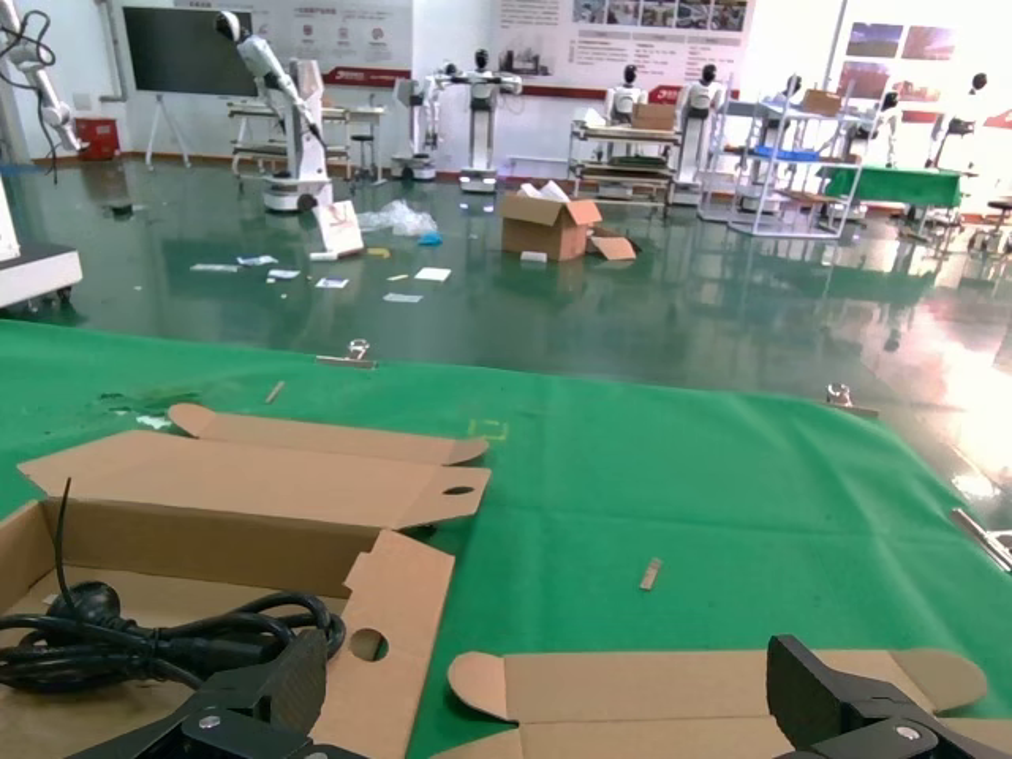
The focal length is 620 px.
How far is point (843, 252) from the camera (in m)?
4.716
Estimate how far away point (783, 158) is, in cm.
504.3
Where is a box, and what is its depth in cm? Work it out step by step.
Location: (539, 225)
Endpoints: (503, 224), (588, 232)
Apparent size = √((588 − 503)² + (232 − 224)²) = 85 px
Real size ≈ 56.3 cm
Distance = focal length × real size / apparent size = 620 × 56.3 / 85 = 410.7 cm
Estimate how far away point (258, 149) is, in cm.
536.8
